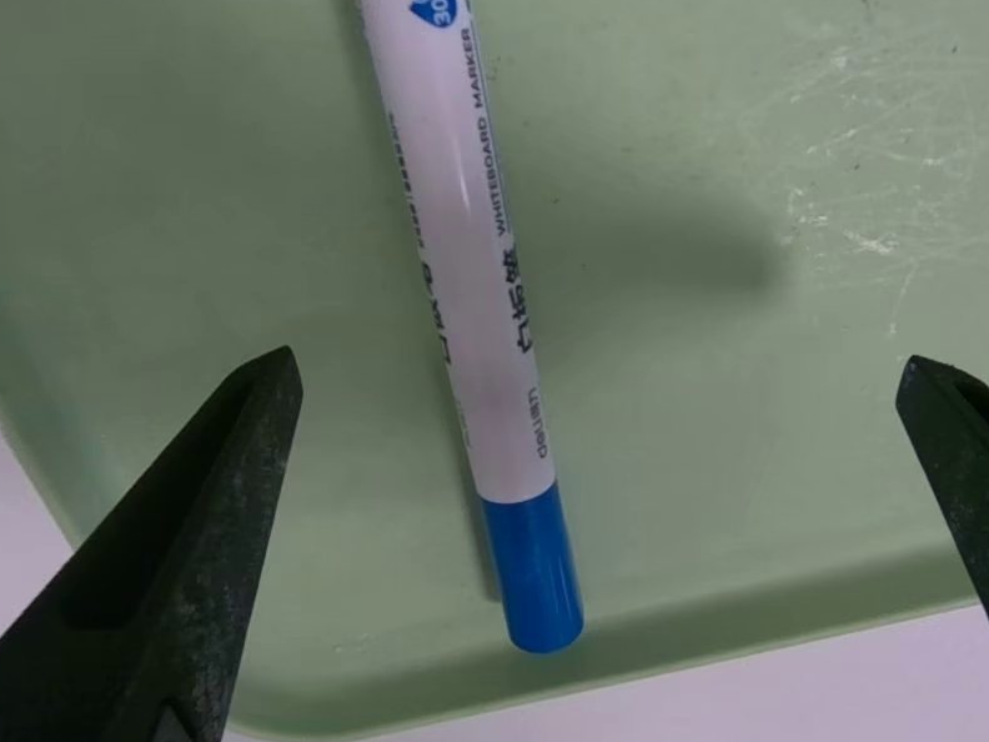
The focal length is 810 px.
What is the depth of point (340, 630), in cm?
18.0
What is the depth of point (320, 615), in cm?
17.8
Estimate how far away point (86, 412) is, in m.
0.153
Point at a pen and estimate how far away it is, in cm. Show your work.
Position in the image: (480, 267)
Endpoints: (433, 307), (522, 287)
Size in pixels = √((522 - 433)² + (307 - 287)²) = 91 px
Actual size ≈ 1.5 cm
Depth = focal length × actual size / size in pixels = 810 × 1.5 / 91 = 13.4 cm
